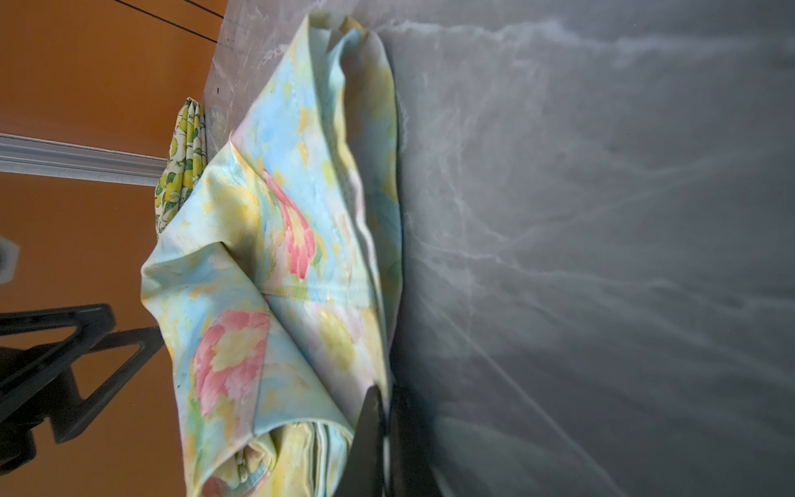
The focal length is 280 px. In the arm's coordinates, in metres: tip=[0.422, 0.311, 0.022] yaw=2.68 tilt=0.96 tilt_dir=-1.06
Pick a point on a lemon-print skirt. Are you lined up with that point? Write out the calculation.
Lemon-print skirt: pixel (180, 172)
Where the gripper would land if lowered straight down: (400, 392)
Gap right in the picture ≈ -0.356 m
Gap up in the picture ≈ 0.131 m
Picture right, in the arm's axes = (cos(yaw), sin(yaw)) = (cos(2.68), sin(2.68)) = (-0.895, 0.445)
Picture up, in the arm's axes = (-sin(yaw), cos(yaw)) = (-0.445, -0.895)
Move = gap right × picture right + gap up × picture up = -0.356 × (-0.895, 0.445) + 0.131 × (-0.445, -0.895) = (0.260, -0.276) m
New position = tip + move = (0.422, 0.311) + (0.260, -0.276) = (0.682, 0.035) m
Distance to move = √(0.260² + (-0.276)²) = 0.379 m
Lined up (within 0.02 m)? 0.379 ≥ 0.02, so no
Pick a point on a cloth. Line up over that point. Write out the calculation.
Cloth: pixel (280, 258)
Where the gripper would land if lowered straight down: (400, 392)
Gap right in the picture ≈ -0.070 m
Gap up in the picture ≈ 0.042 m
Picture right, in the arm's axes = (cos(yaw), sin(yaw)) = (cos(2.68), sin(2.68)) = (-0.895, 0.445)
Picture up, in the arm's axes = (-sin(yaw), cos(yaw)) = (-0.445, -0.895)
Move = gap right × picture right + gap up × picture up = -0.070 × (-0.895, 0.445) + 0.042 × (-0.445, -0.895) = (0.044, -0.069) m
New position = tip + move = (0.422, 0.311) + (0.044, -0.069) = (0.466, 0.242) m
Distance to move = √(0.044² + (-0.069)²) = 0.082 m
Lined up already (within 0.02 m)? 0.082 ≥ 0.02, so no
